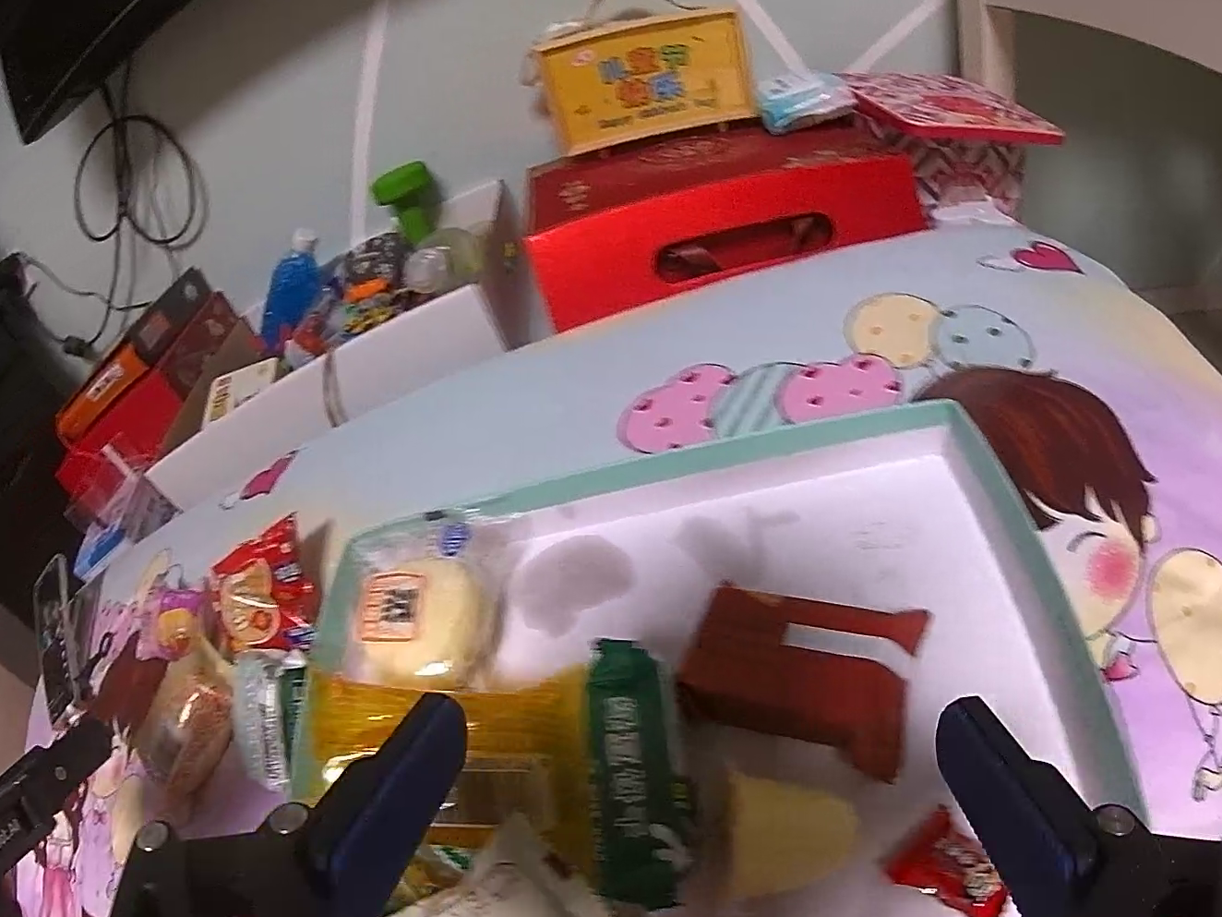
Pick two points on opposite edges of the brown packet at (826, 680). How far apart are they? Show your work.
True size: about 7.2 cm
Edges: (685, 653), (907, 696)
Size in pixels = sqrt((907 - 685)^2 + (696 - 653)^2) = 226 px
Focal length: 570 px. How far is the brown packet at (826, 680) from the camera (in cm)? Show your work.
Depth = focal length * true size / size in pixels = 570 * 7.2 / 226 = 18.2 cm
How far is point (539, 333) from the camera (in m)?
0.491
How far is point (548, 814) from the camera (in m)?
0.149
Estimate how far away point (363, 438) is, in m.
0.345
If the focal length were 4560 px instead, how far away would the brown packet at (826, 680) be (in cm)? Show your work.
Depth = focal length * true size / size in pixels = 4560 * 7.2 / 226 = 145.3 cm
